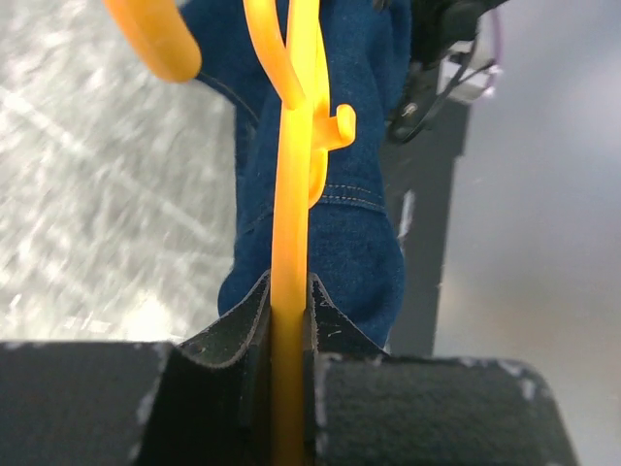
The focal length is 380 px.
Can you tell how far the spot at pixel (369, 329) is from the camera? Give it in centimetres. Return JSON. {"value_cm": 18.1}
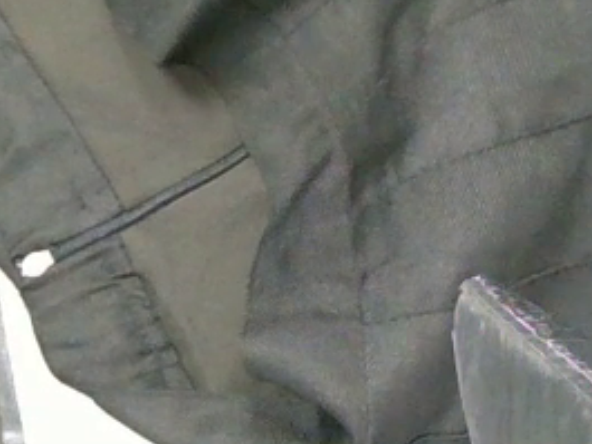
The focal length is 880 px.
Can you tell how far the spot at pixel (447, 268) is from the camera? Give it in centimetres. Return JSON. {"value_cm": 23.9}
